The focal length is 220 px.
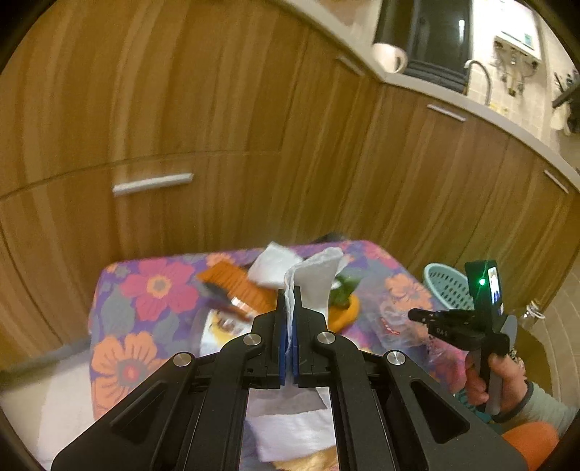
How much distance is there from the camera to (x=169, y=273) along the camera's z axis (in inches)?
12.64

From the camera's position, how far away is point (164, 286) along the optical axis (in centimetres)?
29.7

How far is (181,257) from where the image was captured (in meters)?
0.362

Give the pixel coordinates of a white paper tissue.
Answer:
(315, 279)

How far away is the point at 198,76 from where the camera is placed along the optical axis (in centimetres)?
26.2

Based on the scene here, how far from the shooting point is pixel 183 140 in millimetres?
313

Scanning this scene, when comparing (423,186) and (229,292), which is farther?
(423,186)

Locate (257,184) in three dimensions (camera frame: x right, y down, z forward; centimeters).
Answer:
(-7.4, -12.6, 50.0)

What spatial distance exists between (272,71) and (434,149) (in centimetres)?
60.1

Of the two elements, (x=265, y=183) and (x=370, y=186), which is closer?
(x=265, y=183)

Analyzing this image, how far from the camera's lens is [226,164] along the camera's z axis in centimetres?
40.6

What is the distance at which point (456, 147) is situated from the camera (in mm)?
552

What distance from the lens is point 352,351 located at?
0.070 m

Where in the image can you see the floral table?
(145, 286)

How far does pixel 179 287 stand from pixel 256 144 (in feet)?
1.042

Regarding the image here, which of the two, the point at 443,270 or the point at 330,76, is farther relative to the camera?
the point at 443,270

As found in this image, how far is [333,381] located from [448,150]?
0.821m

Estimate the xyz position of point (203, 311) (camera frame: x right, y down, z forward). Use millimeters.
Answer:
(-119, 99, 281)

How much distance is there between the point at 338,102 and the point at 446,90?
41.3cm
